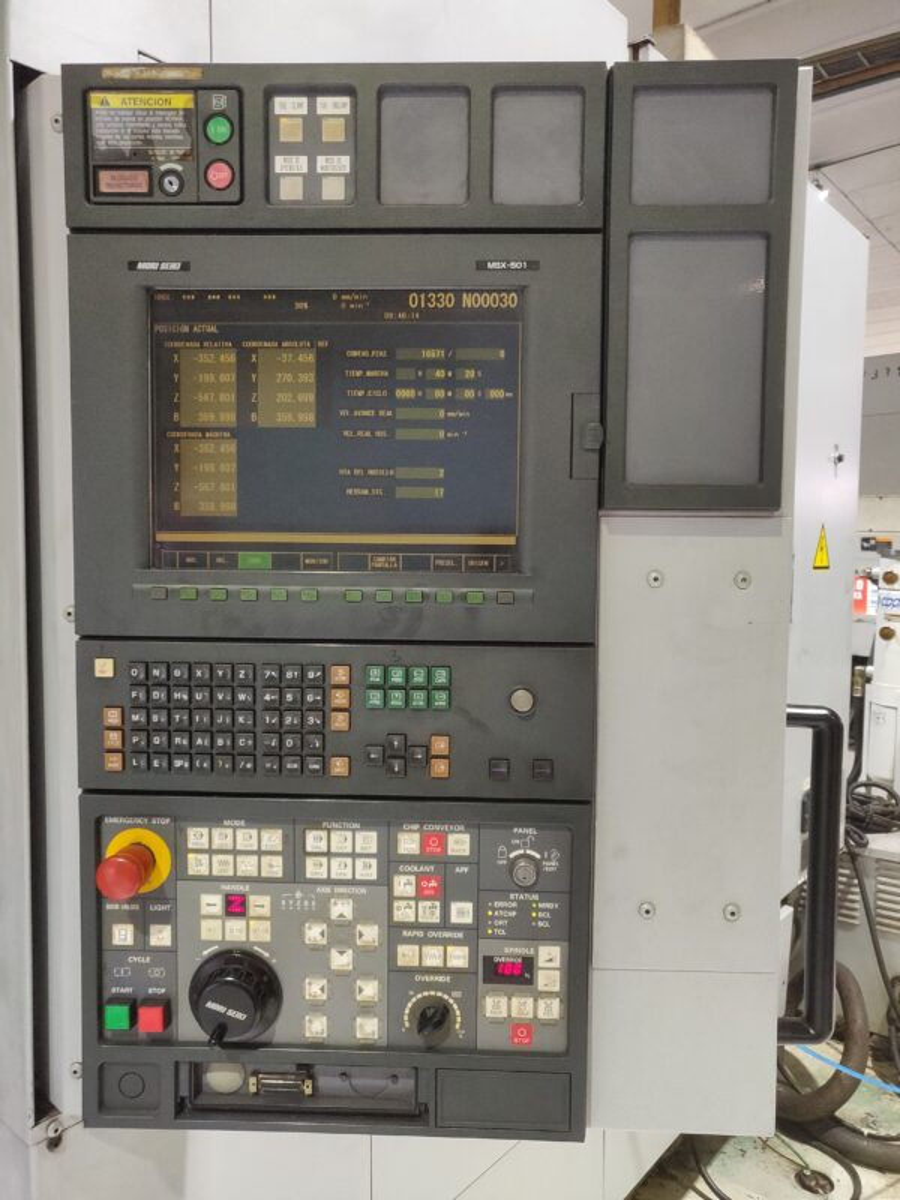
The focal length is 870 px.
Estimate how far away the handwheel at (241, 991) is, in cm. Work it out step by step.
Edge pixels: (235, 949), (235, 1044)
Actual size: about 7.3 cm
Size in the image = 1044 - 949 = 95 px
Depth = focal length * actual size / size in the image = 870 * 7.3 / 95 = 66.9 cm
